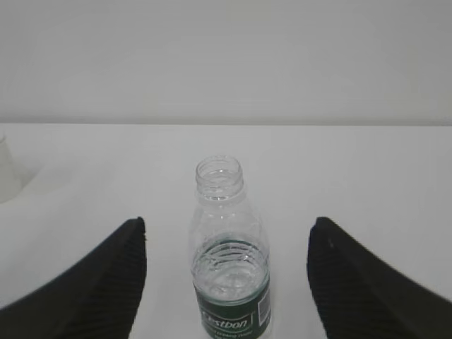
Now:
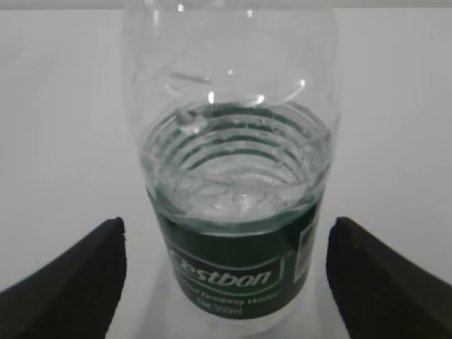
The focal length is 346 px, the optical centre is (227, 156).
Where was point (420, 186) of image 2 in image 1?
hidden
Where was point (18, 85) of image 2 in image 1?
[85, 189]
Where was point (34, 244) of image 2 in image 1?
hidden
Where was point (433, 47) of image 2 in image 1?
[349, 165]
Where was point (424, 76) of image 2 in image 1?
[340, 186]
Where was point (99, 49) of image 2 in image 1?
[136, 162]
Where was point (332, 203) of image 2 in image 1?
[278, 268]
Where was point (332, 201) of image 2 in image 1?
[278, 267]
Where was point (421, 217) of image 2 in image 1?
hidden
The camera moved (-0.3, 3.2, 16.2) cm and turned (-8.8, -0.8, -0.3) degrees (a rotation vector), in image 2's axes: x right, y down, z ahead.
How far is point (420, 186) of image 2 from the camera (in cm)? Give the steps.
Same point in image 1: hidden, so can't triangulate
Depth by eye ≈ 18.9 cm
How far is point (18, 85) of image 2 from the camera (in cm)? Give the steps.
Same point in image 1: (85, 189)
Lens distortion: small
Corrected for the turn = (85, 189) rotated by (8.8, 0.8, 0.3) degrees = (91, 135)
Parallax in x = 91 - 18 = 73 px
Pixels from centre = 91 - 227 = -136 px
Depth = (focal length × move right - pixels from centre × move ahead) / parallax = (346 × (-0.3) - (-136) × 16.2) / 73 = (-103.8 - (-2203.2)) / 73 = 2099.4 / 73 = 28.8 cm
